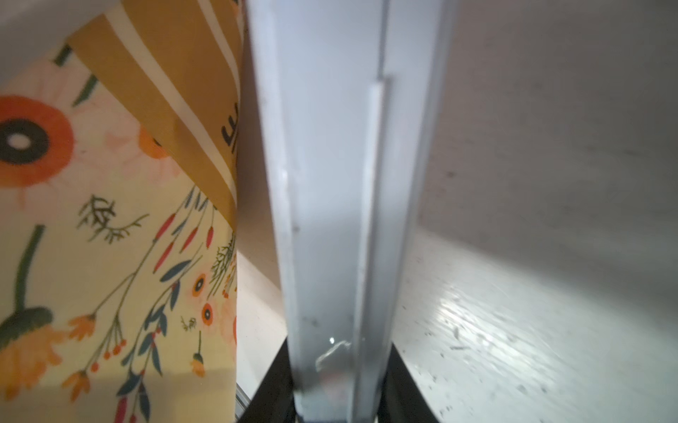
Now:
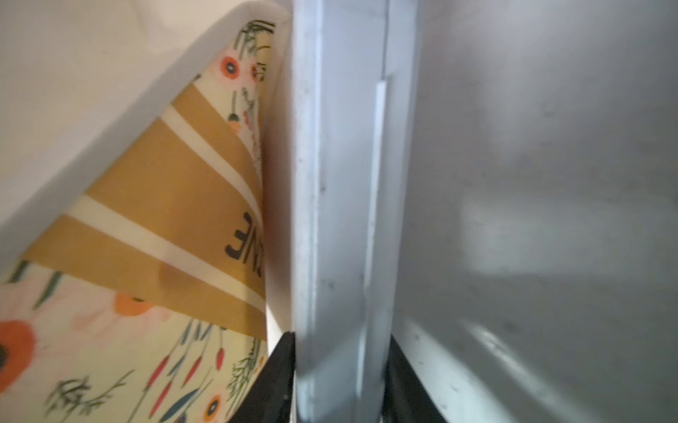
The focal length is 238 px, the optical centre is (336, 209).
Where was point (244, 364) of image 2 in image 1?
[225, 251]
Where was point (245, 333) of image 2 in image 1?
[228, 222]
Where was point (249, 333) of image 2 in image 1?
[230, 224]
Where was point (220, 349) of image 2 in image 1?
[211, 228]
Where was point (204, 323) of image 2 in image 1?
[203, 194]
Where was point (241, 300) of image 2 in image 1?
[227, 187]
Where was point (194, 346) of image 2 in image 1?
[193, 214]
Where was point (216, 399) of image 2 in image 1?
[202, 277]
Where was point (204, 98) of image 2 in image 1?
out of view
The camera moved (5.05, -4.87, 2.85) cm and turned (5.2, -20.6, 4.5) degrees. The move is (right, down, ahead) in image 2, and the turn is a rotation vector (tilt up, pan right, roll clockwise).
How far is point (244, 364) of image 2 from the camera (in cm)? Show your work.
Match in image 1: (225, 251)
Lens distortion: small, but non-square pixels can throw off triangulation
Depth by eye ≈ 16.4 cm
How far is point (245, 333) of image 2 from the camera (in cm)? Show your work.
Match in image 1: (228, 222)
Lens distortion: small, but non-square pixels can throw off triangulation
Depth by eye ≈ 16.2 cm
